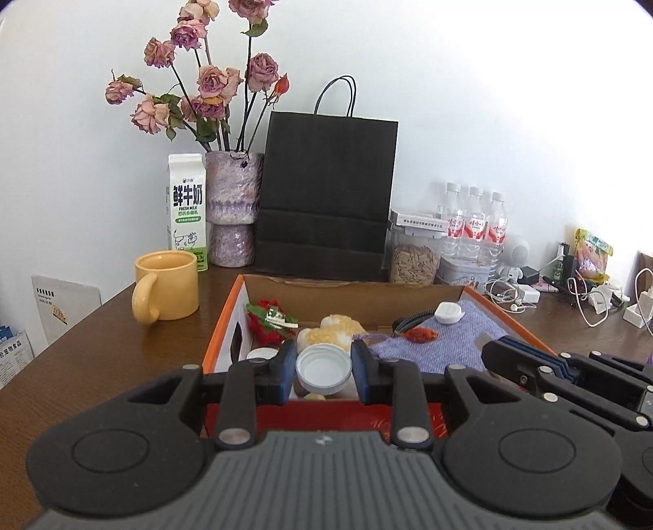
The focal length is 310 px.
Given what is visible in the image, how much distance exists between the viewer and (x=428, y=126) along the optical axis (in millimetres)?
622

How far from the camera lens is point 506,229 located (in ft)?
2.255

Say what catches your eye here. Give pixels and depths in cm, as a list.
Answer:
- white screw cap (324, 368): 13.4 cm
- red flower clip (269, 322): 35.3 cm
- open cardboard box (350, 291): 40.5 cm
- yellow mug (167, 285): 36.9 cm
- purple cloth (448, 347): 24.9 cm
- white round case (448, 313): 29.1 cm

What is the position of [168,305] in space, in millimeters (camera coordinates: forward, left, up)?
(379, 214, -46)

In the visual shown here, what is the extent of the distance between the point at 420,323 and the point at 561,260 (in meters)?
0.685

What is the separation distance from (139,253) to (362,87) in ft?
2.344

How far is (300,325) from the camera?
0.406 m

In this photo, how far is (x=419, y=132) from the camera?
0.628 m

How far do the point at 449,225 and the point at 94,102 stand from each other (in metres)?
1.034

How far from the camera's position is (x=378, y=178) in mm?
557

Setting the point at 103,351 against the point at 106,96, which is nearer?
the point at 103,351

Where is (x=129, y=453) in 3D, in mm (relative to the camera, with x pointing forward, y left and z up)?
(45, 40, -37)

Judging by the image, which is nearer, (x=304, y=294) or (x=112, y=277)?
(x=304, y=294)

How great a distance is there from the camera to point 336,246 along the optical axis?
60.0 centimetres

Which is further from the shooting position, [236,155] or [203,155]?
[203,155]

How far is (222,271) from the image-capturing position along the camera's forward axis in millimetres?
595

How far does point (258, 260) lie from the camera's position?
0.617 metres

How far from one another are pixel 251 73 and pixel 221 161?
18.1cm
